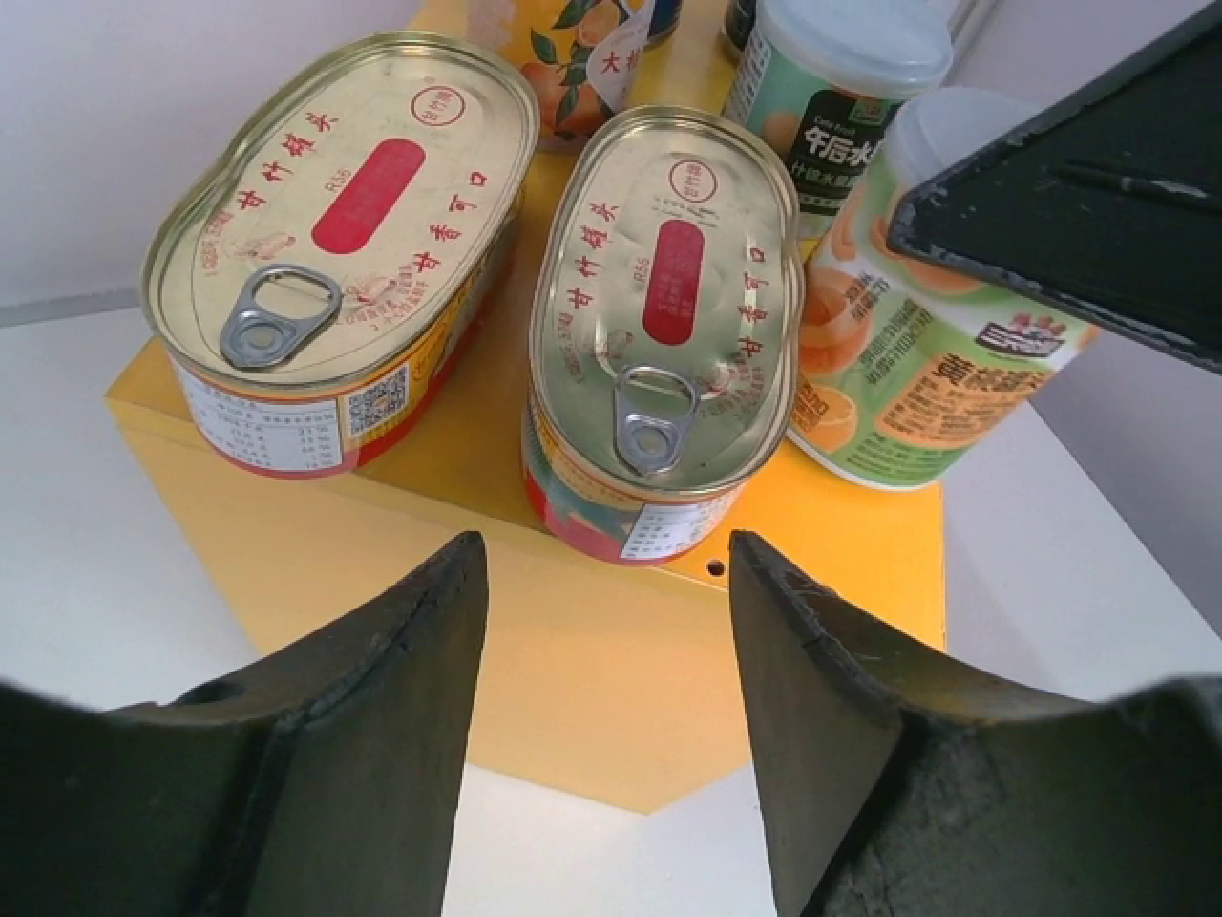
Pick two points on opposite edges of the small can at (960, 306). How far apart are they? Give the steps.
Physical size ≈ 6.6 cm
Opposite edges: (833, 228), (1060, 368)
Size in the image = √((1060 - 833)² + (368 - 228)²) = 267 px
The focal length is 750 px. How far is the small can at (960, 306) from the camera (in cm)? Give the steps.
Depth = focal length × physical size / size in the image = 750 × 6.6 / 267 = 18.5 cm
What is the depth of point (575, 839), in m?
0.477
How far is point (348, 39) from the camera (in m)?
0.540
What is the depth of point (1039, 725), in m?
0.042
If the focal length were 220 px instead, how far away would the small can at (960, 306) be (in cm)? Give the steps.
Depth = focal length × physical size / size in the image = 220 × 6.6 / 267 = 5.4 cm
